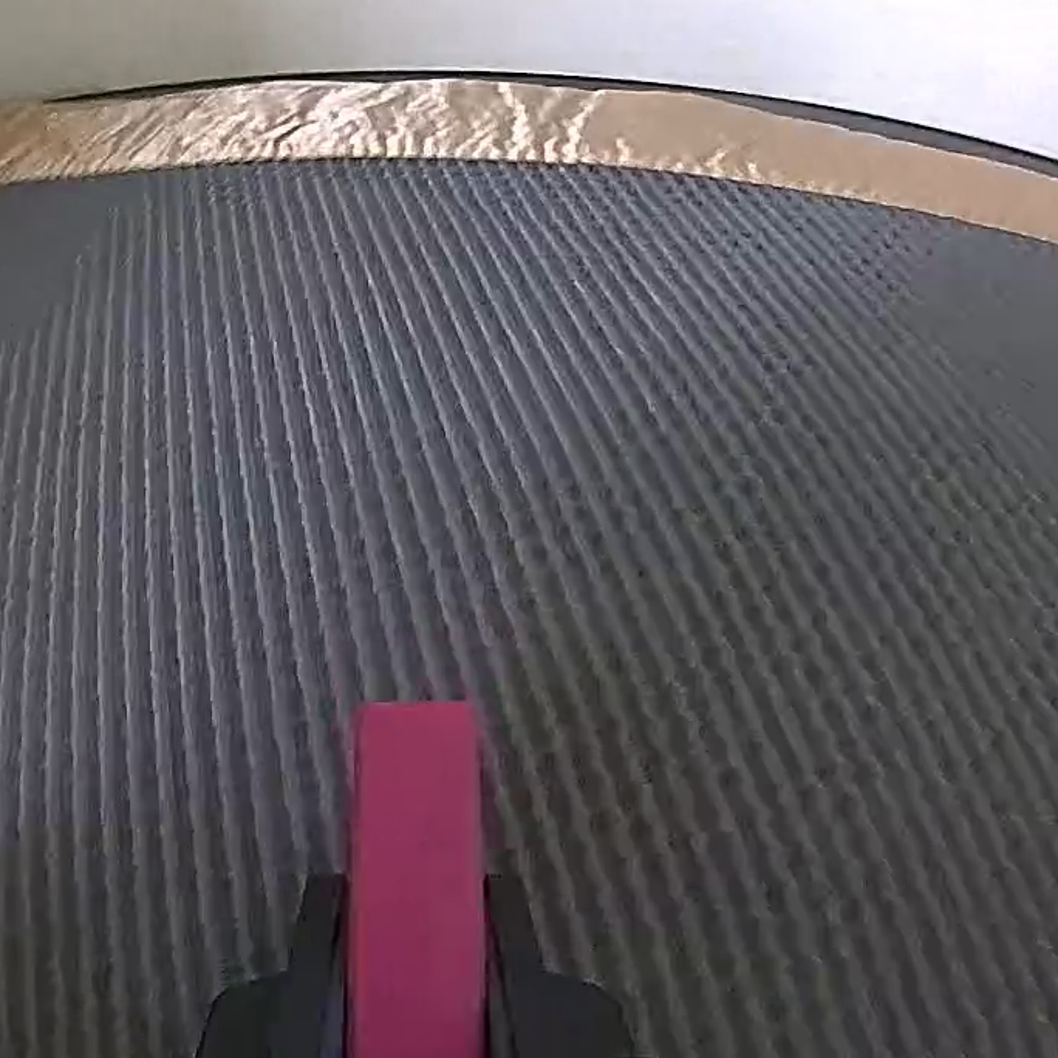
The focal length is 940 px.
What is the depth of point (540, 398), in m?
0.220
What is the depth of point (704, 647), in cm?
17.7
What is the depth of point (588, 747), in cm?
16.9
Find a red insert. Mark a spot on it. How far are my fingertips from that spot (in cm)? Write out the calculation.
Where the fingertips would meet: pixel (407, 907), depth ≈ 12.9 cm
Red insert: pixel (419, 802), depth ≈ 11.3 cm
Ahead = object depth - fingertip depth = 11.3 - 12.9 = -1.6 cm
Right of the fingertips ≈ 0.1 cm
Down from the fingertips ≈ -1.8 cm
Straight-line distance = sqrt(ahead^2 + right^2 + down^2) = sqrt((-1.6)^2 + 0.1^2 + (-1.8)^2) = 2.4 cm
